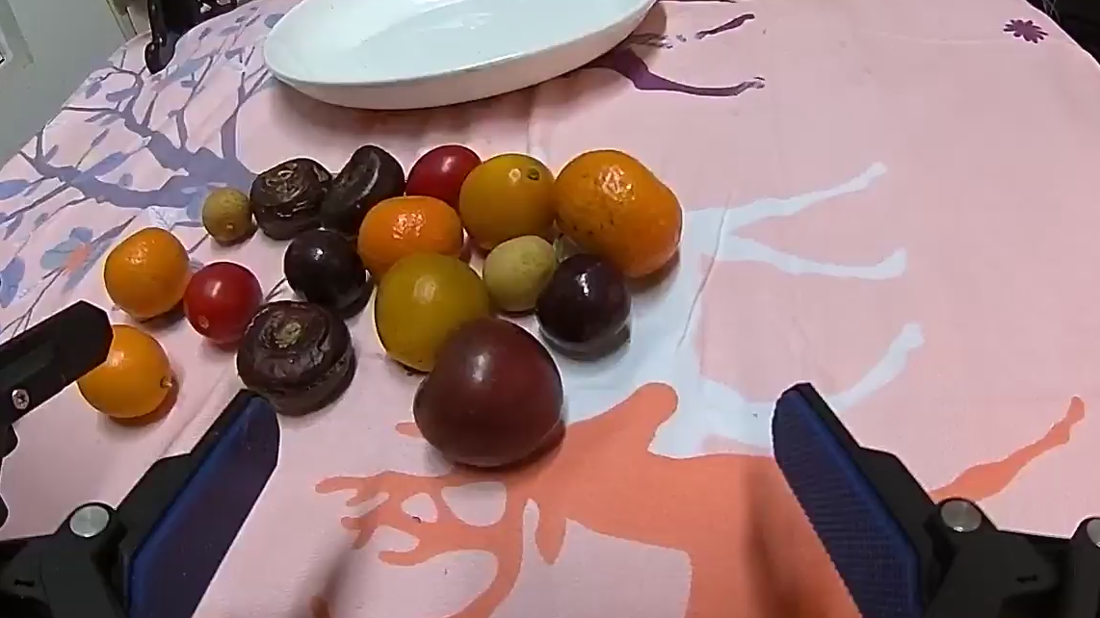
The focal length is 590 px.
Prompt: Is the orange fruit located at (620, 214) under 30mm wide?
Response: no

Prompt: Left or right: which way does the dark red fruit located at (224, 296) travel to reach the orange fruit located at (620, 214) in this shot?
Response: right

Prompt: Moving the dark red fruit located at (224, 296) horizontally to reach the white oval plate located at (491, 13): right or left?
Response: right

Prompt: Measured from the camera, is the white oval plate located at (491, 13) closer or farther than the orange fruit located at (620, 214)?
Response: farther

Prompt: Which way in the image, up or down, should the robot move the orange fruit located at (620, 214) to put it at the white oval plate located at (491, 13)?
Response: up

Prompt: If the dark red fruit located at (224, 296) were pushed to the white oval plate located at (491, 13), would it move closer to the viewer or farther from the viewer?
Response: farther

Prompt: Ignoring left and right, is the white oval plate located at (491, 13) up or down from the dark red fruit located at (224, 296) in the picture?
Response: up

